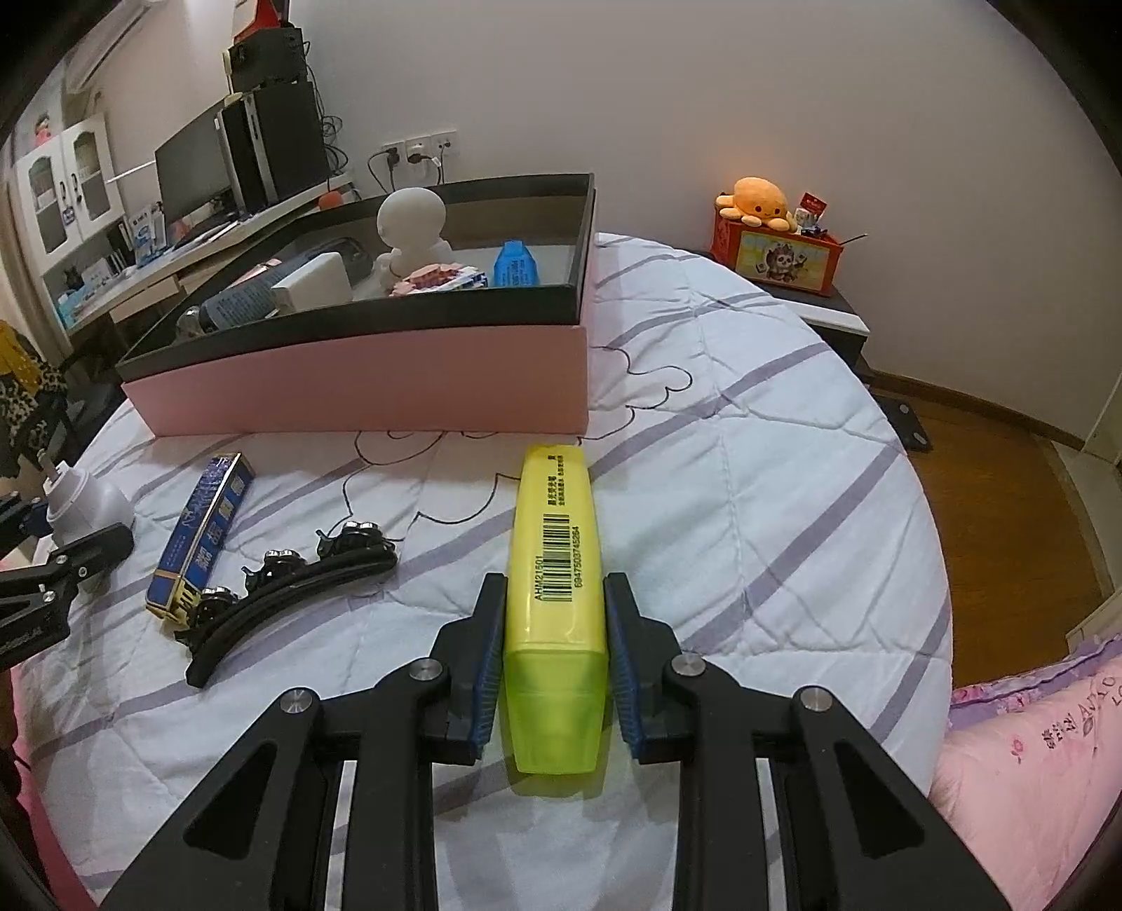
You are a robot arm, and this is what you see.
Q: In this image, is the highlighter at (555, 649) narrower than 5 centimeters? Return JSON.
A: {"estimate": true}
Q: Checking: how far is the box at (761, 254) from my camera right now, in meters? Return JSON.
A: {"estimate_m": 0.886}
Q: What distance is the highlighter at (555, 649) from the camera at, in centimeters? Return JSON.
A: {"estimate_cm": 9.3}
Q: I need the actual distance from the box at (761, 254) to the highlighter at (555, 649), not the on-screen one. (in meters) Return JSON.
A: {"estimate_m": 1.127}
